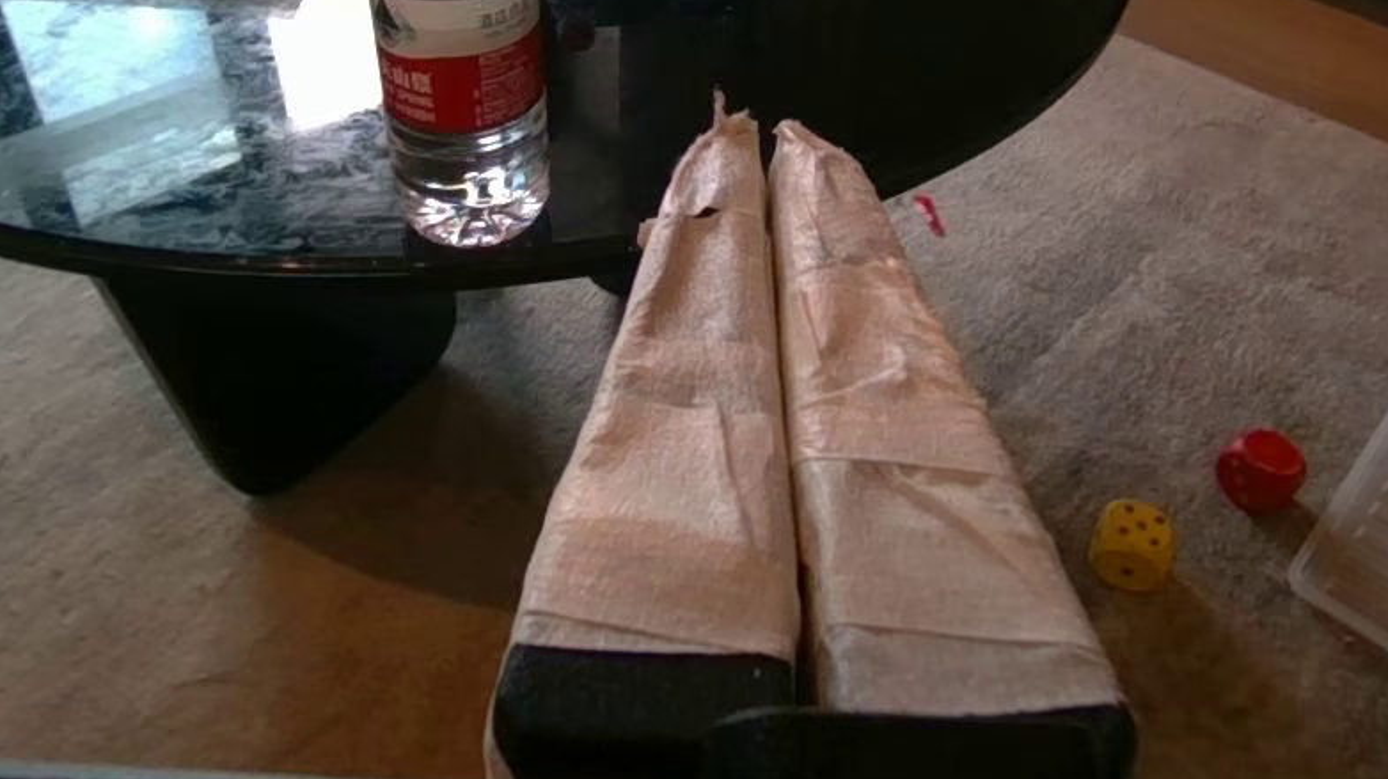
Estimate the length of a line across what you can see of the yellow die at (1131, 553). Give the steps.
True size: about 6.7 cm
Opposite edges: (1121, 588), (1147, 503)
Size in pixels = sqrt((1147 - 1121)^2 + (588 - 503)^2) = 89 px
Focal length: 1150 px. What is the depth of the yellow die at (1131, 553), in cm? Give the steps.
Depth = focal length * true size / size in pixels = 1150 * 6.7 / 89 = 86.6 cm
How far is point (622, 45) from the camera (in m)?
0.638
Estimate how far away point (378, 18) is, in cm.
42.7
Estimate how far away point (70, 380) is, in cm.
103.9
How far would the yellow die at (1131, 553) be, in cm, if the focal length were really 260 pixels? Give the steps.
Depth = focal length * true size / size in pixels = 260 * 6.7 / 89 = 19.6 cm
